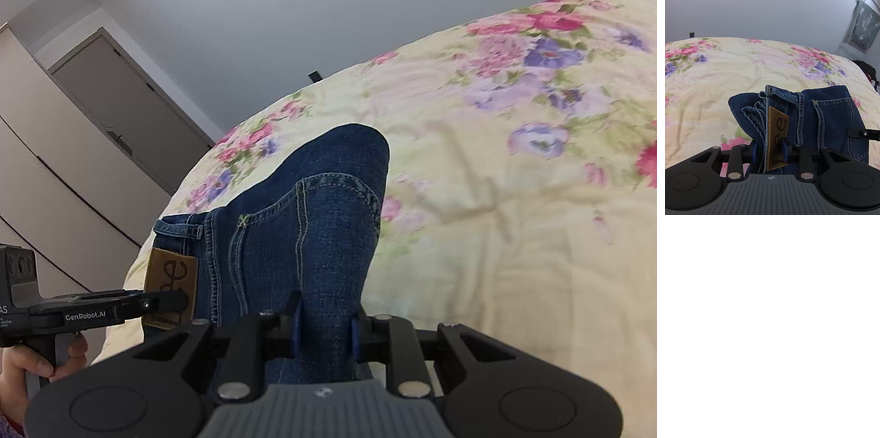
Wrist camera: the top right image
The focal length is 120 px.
distance from camera to the patterned curtain at pixel column 861, row 30? Roughly is fine. Reply in plain English.
156 cm from the camera.
How far from the camera would you say the flowered bedspread at pixel column 704, row 82 is? Roughly is fine. Reply in plain English.
Depth: 38 cm.
Please identify which of pixel column 797, row 184 and pixel column 853, row 33 is nearest the camera. Reply in plain English.
Pixel column 797, row 184 is closer to the camera.
Depth reading at pixel column 801, row 42? Roughly is fine. Reply in plain English.
180 cm, roughly.
Tell me the distance from the viewpoint to pixel column 806, row 72. Roughly is fine. Reply in plain English.
Looks like 57 cm.
Pixel column 766, row 40 is it farther from camera than pixel column 697, row 162?
yes
Give me the depth of pixel column 815, row 81. Roughly is fine. Reply in plain English.
54 cm, roughly.
